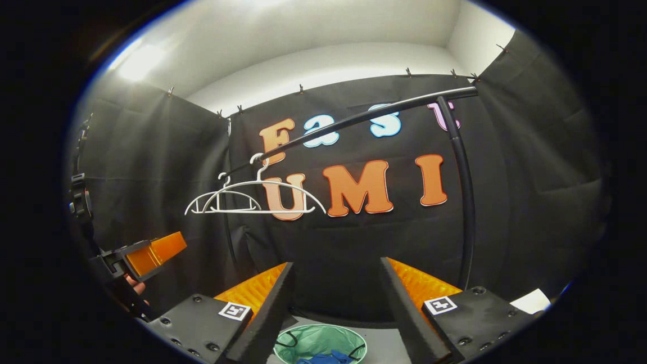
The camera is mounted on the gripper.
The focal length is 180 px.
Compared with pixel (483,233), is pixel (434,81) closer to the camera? no
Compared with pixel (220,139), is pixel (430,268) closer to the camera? yes
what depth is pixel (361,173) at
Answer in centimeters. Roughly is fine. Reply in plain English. Somewhere near 102 cm.
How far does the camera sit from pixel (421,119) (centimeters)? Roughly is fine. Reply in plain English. It's 94 cm away.
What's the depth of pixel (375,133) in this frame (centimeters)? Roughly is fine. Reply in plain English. Looks like 102 cm.
